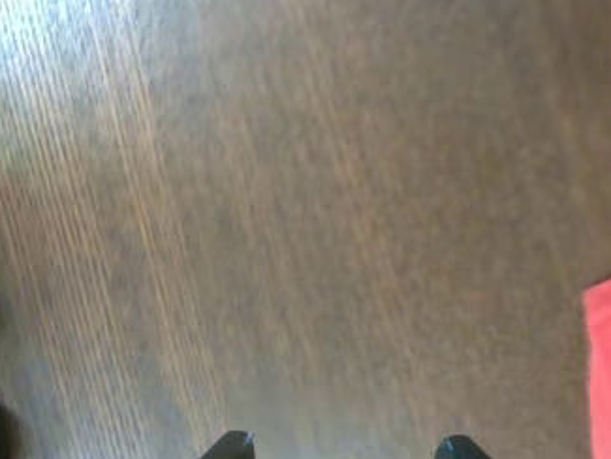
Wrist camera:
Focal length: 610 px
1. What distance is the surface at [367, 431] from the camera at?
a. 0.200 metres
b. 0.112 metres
a
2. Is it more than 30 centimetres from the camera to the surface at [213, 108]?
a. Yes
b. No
b
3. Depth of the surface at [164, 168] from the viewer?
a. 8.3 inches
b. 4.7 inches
a
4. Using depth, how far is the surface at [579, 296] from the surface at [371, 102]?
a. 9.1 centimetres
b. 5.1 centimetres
a
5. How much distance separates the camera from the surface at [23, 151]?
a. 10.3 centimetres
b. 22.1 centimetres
b
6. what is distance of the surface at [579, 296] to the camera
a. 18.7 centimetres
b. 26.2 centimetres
a
